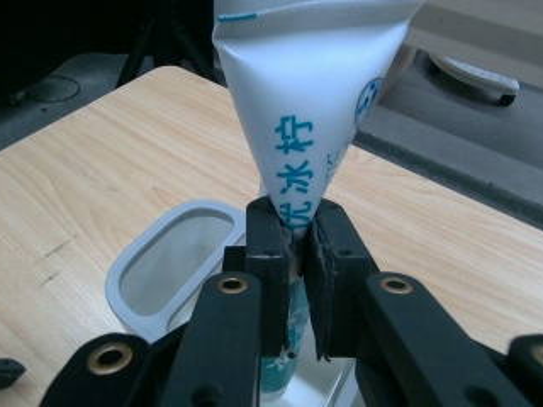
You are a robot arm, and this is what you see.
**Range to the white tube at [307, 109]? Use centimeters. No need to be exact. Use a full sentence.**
Along the camera's viewing axis, the white tube at [307, 109] is 7 cm out.

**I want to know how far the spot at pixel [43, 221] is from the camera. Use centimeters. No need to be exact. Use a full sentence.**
The z-distance from the camera to the spot at pixel [43, 221] is 31 cm.

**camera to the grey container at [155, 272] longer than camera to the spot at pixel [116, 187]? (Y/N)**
N.

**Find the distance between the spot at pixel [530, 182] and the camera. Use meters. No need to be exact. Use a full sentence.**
The camera sees the spot at pixel [530, 182] at a depth of 1.31 m.

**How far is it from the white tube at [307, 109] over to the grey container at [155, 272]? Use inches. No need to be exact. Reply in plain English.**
Straight-line distance, the white tube at [307, 109] to the grey container at [155, 272]: 6 in.

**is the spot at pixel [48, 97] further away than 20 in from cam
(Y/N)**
Y.

